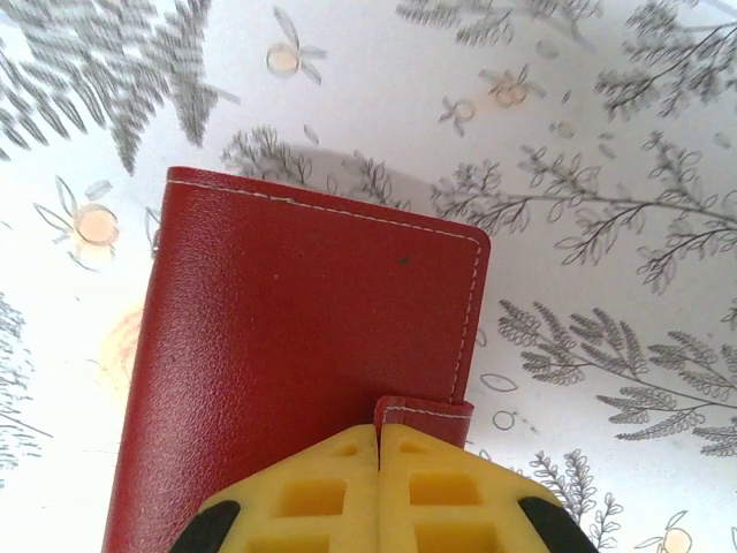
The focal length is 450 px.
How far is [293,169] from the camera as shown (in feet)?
0.405

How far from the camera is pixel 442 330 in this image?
0.312 feet

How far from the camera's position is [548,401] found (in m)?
0.132

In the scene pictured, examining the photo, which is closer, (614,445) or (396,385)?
(396,385)

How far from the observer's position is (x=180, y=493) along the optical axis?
9.1cm

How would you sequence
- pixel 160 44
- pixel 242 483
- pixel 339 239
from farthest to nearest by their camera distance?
pixel 160 44 > pixel 339 239 > pixel 242 483

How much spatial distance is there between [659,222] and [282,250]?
11.4cm

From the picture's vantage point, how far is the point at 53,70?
0.117 metres

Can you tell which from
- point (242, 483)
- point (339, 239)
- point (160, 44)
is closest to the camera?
point (242, 483)

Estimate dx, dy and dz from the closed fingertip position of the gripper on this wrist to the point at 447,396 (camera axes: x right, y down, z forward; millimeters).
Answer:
(15, -10, 4)

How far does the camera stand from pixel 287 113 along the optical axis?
12.3 centimetres

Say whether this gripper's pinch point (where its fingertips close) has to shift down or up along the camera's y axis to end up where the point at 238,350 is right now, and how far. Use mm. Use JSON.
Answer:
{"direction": "up", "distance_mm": 21}

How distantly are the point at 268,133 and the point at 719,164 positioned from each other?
0.135 meters

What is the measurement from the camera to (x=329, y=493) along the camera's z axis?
0.234ft

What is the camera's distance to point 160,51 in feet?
0.391

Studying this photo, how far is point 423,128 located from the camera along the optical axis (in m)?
0.126

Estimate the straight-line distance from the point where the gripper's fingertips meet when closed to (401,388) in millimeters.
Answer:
13

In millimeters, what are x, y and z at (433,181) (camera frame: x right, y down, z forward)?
(17, -27, 127)

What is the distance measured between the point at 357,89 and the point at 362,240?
0.183 feet

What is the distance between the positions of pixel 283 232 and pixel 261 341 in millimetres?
22

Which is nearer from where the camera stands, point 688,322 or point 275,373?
point 275,373

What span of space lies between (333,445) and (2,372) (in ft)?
0.323

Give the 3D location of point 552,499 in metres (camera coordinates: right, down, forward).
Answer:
(0.026, 0.032, 0.063)

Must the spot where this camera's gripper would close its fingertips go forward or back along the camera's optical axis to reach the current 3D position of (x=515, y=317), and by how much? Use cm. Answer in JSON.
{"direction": "forward", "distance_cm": 3.7}

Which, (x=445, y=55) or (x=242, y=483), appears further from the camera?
(x=445, y=55)

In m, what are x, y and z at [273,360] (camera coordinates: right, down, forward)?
(-0.020, 0.017, 0.090)

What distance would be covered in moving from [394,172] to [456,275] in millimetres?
44
